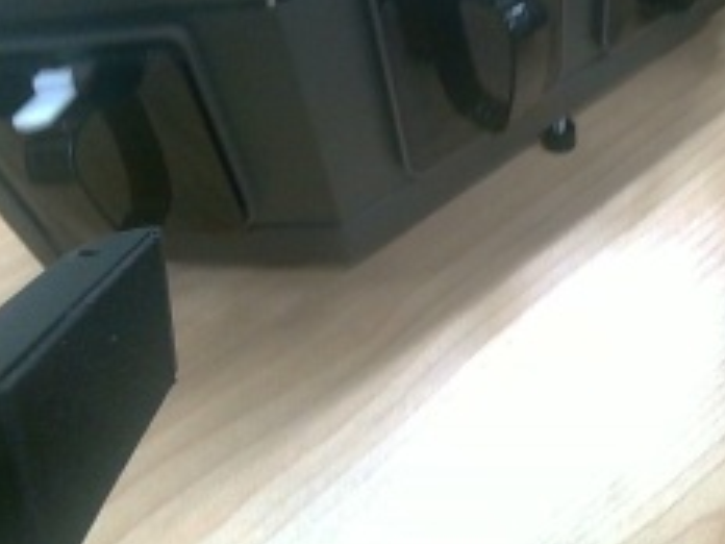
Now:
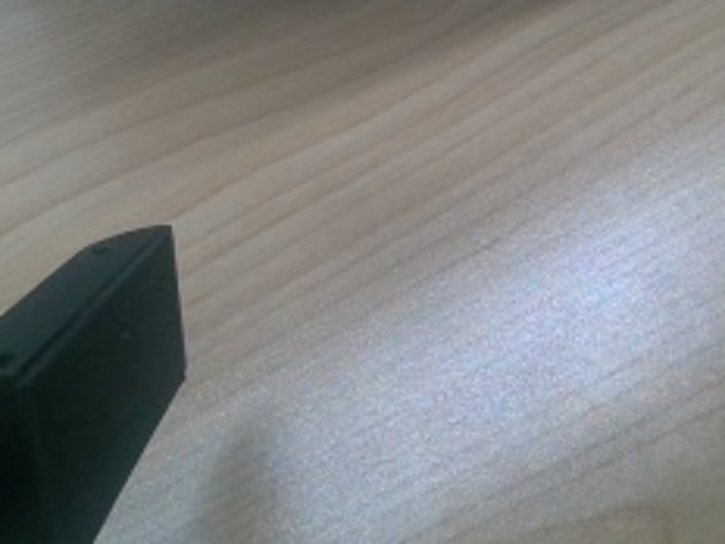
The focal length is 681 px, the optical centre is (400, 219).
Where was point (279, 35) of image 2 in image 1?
[271, 359]
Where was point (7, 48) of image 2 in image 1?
hidden
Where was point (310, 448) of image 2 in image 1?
out of view
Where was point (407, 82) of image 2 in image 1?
[364, 392]
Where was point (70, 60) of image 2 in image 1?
hidden
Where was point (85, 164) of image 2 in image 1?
[150, 487]
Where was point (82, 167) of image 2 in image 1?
[148, 490]
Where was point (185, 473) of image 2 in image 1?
out of view
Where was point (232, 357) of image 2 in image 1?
out of view
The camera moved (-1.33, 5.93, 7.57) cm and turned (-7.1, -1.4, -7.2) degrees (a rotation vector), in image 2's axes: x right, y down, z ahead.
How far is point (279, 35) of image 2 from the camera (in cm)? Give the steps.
Match in image 1: (271, 359)
Lens distortion: small
Without the rotation = (271, 359) rotated by (7.1, 1.4, 7.2) degrees = (279, 257)
Parallax in y = 257 - 35 = 222 px
Pixels from centre = 257 - 219 = 38 px
Depth = (focal length * move down - pixels from centre * move ahead) / parallax = (681 * 5.93 - 38 * 7.57) / 222 = (4038.33 - 287.66) / 222 = 3750.67 / 222 = 16.9 cm
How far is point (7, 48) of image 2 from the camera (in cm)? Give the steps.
Match in image 1: hidden, so can't triangulate
Depth: about 17.1 cm
